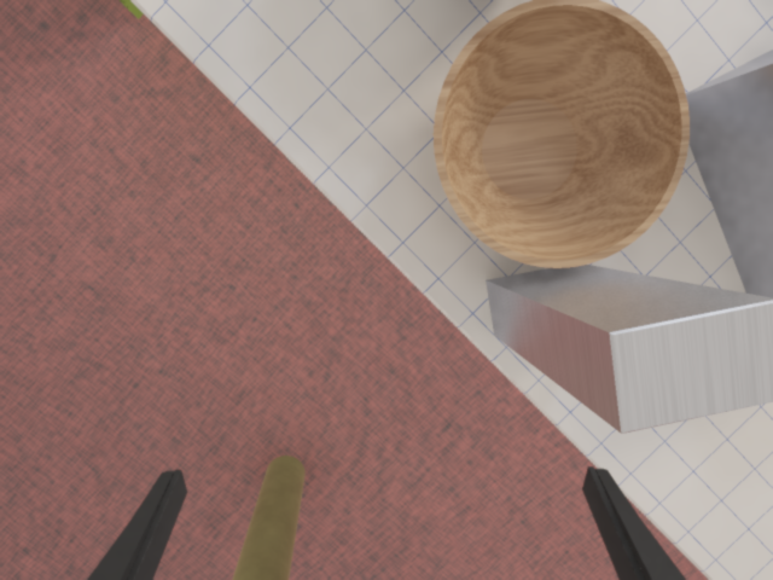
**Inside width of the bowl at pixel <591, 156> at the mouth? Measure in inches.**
Approx. 5.2 in.

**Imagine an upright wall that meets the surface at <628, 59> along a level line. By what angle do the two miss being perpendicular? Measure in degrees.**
Approx. 63°.

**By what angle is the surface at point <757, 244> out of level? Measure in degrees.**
Approx. 90°.

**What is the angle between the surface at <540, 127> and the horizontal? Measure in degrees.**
Approx. 0°.

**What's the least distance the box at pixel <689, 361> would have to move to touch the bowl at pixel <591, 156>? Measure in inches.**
Approx. 0.3 in.

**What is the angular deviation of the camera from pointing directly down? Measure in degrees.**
Approx. 9°.

